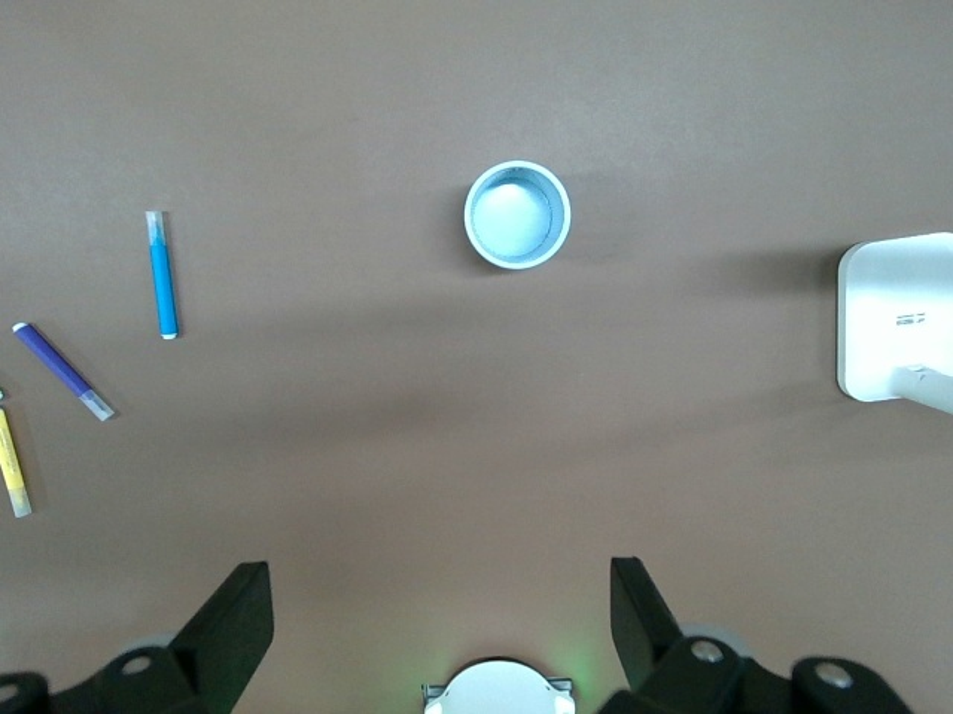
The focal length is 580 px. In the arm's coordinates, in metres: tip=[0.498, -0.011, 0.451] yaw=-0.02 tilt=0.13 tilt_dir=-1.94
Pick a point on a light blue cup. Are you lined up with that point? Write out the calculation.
Light blue cup: pixel (517, 214)
Going straight down, the gripper lands at: (483, 315)
Gap right in the picture ≈ 0.035 m
Gap up in the picture ≈ 0.103 m
Picture right, in the arm's axes = (cos(yaw), sin(yaw)) = (cos(-0.02), sin(-0.02)) = (1.000, -0.020)
Picture up, in the arm's axes = (-sin(yaw), cos(yaw)) = (0.020, 1.000)
Move = gap right * picture right + gap up * picture up = 0.035 * (1.000, -0.020) + 0.103 * (0.020, 1.000) = (0.037, 0.102) m
New position = tip + move = (0.498, -0.011) + (0.037, 0.102) = (0.535, 0.091) m
Distance to move = sqrt(0.037^2 + 0.102^2) = 0.109 m
Lined up (within 0.02 m)? 0.109 >= 0.02, so no
